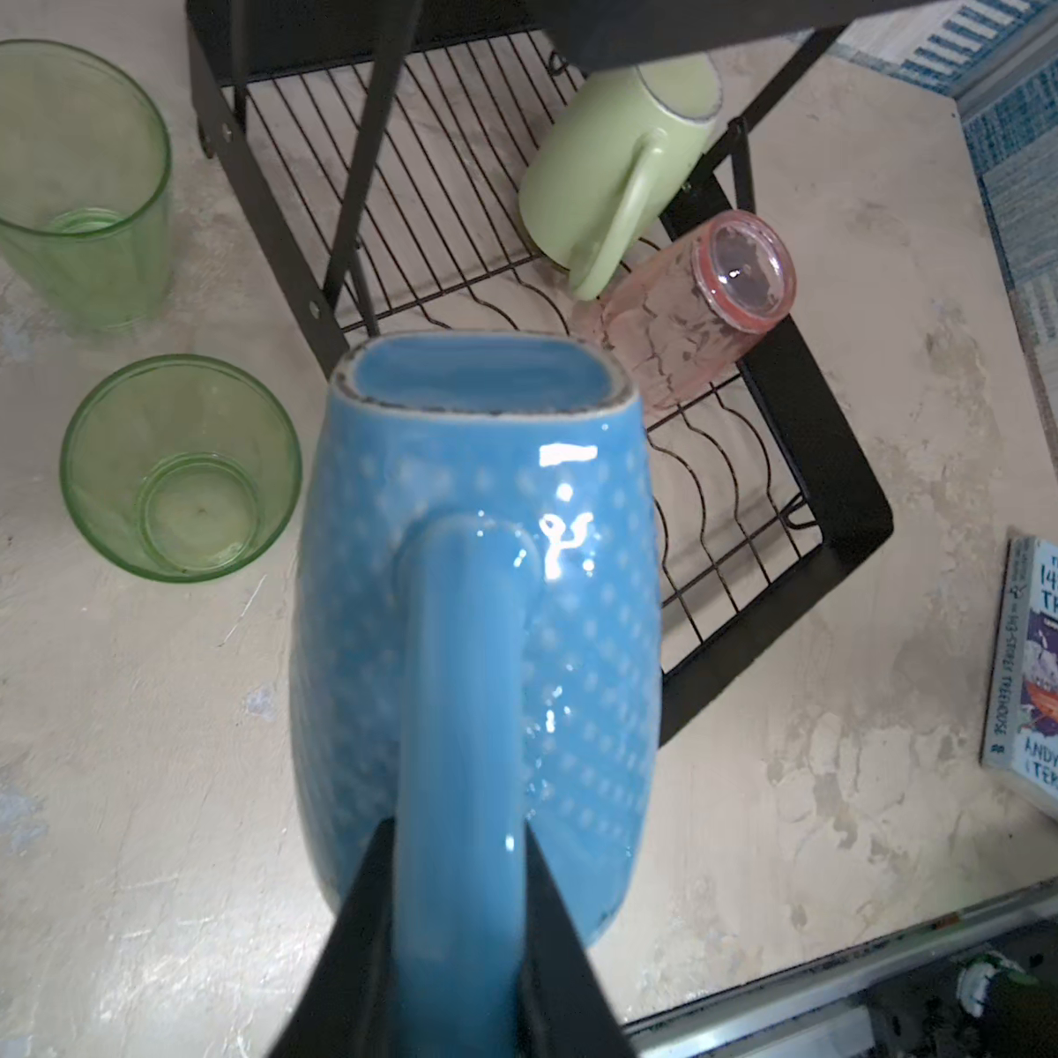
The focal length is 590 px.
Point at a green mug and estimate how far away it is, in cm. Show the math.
Location: (611, 167)
Edge pixels: (559, 116), (671, 198)
Span in pixels = sqrt((671 - 559)**2 + (198 - 116)**2) = 139 px
Real span ~ 7.6 cm
Distance = focal length * real span / span in pixels = 590 * 7.6 / 139 = 32.3 cm
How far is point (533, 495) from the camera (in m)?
0.080
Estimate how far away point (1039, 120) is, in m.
0.622
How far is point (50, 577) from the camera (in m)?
0.278
